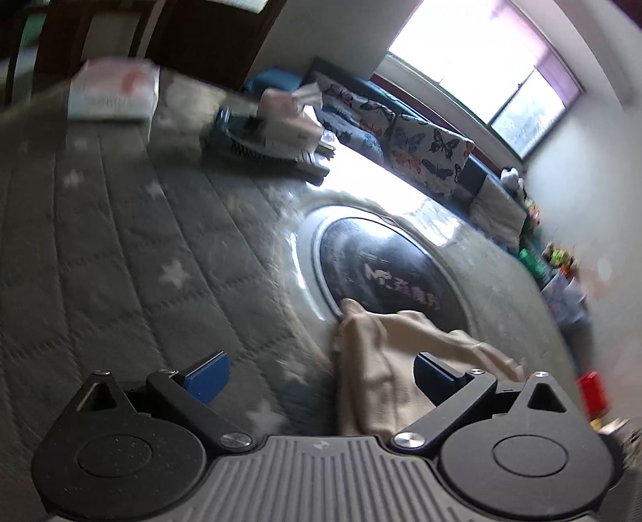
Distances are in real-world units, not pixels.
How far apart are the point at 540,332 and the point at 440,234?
13.93 inches

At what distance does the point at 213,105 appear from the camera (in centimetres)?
41.9

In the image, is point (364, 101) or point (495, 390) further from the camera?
point (364, 101)

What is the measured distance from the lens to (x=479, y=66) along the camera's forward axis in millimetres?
2138

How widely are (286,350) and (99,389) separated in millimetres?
155

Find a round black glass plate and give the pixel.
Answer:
(381, 265)

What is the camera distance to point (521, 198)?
7.637ft

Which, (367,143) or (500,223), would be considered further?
(500,223)

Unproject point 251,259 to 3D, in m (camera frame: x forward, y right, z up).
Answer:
(0.255, -0.062, 0.022)

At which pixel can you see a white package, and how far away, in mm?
(112, 92), 246 mm

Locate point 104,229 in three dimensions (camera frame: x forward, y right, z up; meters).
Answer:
(0.191, -0.176, 0.045)

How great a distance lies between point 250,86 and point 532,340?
1407 mm

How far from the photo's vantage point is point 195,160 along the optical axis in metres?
0.302

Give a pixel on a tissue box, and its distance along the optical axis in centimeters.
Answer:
[277,133], 38.6 centimeters

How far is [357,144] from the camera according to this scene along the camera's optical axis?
1.645m

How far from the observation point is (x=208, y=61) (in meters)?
1.743

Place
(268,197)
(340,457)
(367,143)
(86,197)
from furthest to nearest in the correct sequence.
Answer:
(367,143) → (268,197) → (86,197) → (340,457)

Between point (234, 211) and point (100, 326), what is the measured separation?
174 millimetres

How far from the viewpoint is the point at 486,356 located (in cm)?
31.1

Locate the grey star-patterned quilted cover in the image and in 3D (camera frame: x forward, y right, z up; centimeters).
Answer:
(120, 249), at (19.0, -15.5, 2.7)

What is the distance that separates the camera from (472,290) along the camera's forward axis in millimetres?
462

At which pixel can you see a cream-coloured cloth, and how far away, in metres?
(381, 361), 0.218 metres
